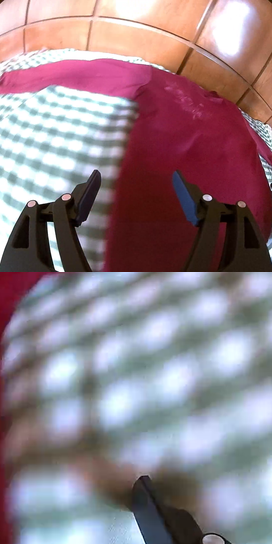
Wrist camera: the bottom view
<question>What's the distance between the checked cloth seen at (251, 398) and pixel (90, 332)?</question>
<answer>94 mm.</answer>
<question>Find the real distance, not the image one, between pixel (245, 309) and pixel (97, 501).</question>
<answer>117 mm.</answer>
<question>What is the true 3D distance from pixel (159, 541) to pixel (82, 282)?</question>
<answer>163 mm.</answer>
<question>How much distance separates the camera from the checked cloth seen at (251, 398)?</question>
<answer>126 mm.</answer>
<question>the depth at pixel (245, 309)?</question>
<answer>145 mm.</answer>
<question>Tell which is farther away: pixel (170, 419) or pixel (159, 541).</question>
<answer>Pixel (170, 419).</answer>
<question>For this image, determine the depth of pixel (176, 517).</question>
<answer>95 mm.</answer>
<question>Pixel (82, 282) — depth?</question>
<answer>189 mm.</answer>
